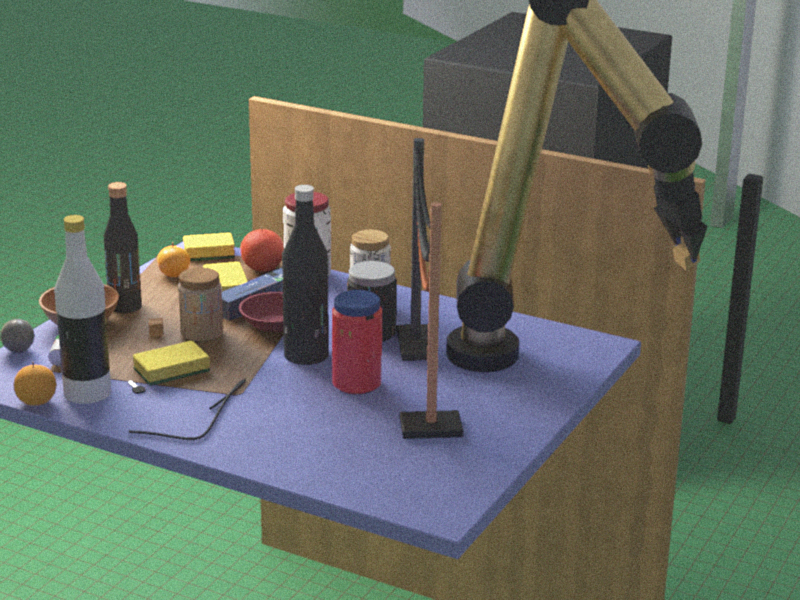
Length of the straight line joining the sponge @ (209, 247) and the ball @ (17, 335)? 1.6 feet
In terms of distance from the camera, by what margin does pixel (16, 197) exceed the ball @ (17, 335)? 9.9 feet
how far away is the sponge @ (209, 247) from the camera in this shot 10.1 feet
